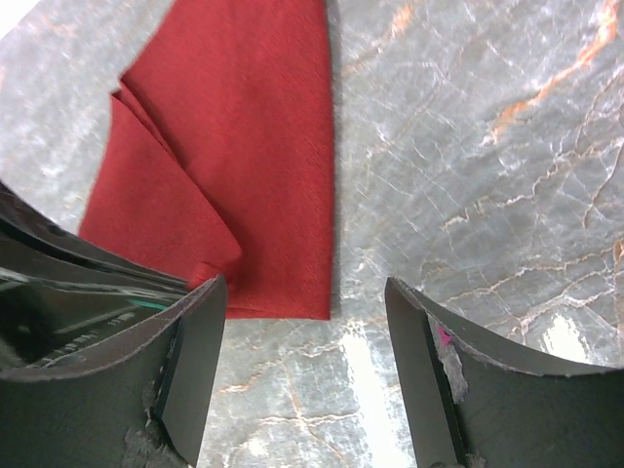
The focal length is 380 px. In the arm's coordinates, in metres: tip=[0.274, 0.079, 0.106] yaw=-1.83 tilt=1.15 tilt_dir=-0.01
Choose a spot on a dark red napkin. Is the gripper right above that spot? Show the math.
Dark red napkin: at (215, 182)
Going straight down, the gripper lands at: (380, 298)
Gap right in the picture ~ -0.125 m
Gap up in the picture ~ 0.093 m
Picture right, in the arm's axes = (cos(yaw), sin(yaw)) = (cos(-1.83), sin(-1.83)) = (-0.256, -0.967)
Picture up, in the arm's axes = (-sin(yaw), cos(yaw)) = (0.967, -0.256)
Move = gap right * picture right + gap up * picture up = -0.125 * (-0.256, -0.967) + 0.093 * (0.967, -0.256) = (0.122, 0.097) m
Target = tip + move = (0.274, 0.079) + (0.122, 0.097) = (0.396, 0.176) m
Distance to move = sqrt(0.122**2 + 0.097**2) = 0.156 m
Lined up (within 0.02 m)? 0.156 >= 0.02, so no
